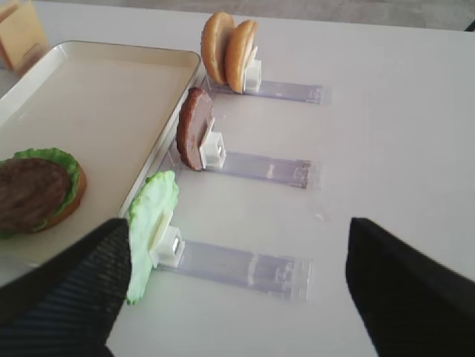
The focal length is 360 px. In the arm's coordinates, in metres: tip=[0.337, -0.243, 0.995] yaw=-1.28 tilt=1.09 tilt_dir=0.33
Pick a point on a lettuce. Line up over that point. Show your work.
Lettuce: at (152, 224)
Where the gripper would land: below the image
Offset right in the image ~ -0.082 m
Offset up in the image ~ 0.102 m
Image right, in the arm's axes = (cos(yaw), sin(yaw)) = (cos(-1.28), sin(-1.28)) = (0.287, -0.958)
Image up, in the arm's axes = (-sin(yaw), cos(yaw)) = (0.958, 0.287)
Move = offset right * image right + offset up * image up = -0.082 * (0.287, -0.958) + 0.102 * (0.958, 0.287) = (0.074, 0.108) m
New position = tip + move = (0.337, -0.243) + (0.074, 0.108) = (0.411, -0.135) m
Length of the move = sqrt(0.074**2 + 0.108**2) = 0.131 m
Already lined up (within 0.02 m)? 0.131 >= 0.02, so no
